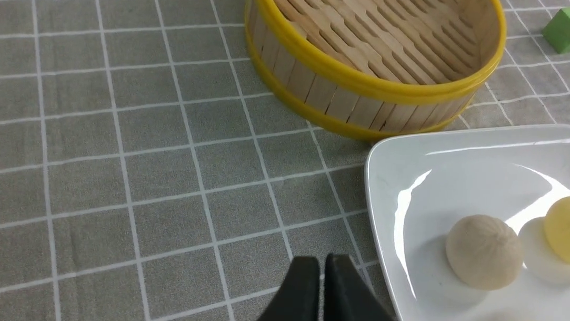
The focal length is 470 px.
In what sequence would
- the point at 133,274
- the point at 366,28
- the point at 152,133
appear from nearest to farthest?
the point at 133,274
the point at 152,133
the point at 366,28

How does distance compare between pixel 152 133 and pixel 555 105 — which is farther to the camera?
pixel 555 105

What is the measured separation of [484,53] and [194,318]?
12.31 inches

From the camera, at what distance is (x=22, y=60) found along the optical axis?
1.191 feet

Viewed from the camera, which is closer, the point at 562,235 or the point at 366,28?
the point at 562,235

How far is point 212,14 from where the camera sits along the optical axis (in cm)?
43.2

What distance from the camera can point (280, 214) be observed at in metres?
0.339

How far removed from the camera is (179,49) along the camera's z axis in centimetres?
40.1

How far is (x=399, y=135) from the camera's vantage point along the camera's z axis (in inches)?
15.32

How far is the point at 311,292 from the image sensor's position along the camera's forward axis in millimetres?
94

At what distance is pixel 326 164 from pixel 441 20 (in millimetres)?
190

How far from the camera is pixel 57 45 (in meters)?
0.377

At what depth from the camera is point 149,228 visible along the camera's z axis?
1.028 ft

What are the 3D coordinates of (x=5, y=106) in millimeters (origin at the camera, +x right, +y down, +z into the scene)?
(-194, -37, 339)

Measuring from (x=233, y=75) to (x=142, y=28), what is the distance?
0.281 feet

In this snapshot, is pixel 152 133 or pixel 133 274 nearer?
pixel 133 274

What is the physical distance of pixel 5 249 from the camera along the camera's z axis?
289 mm

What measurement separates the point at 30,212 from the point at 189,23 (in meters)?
0.205

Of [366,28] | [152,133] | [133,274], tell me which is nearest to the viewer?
[133,274]

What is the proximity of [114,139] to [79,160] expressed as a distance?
0.027 metres

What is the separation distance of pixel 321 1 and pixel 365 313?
0.388 metres

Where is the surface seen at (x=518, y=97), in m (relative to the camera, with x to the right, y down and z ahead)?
(0.231, -0.062, 0.464)

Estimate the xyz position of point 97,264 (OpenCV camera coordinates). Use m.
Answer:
(-0.114, 0.063, 0.294)
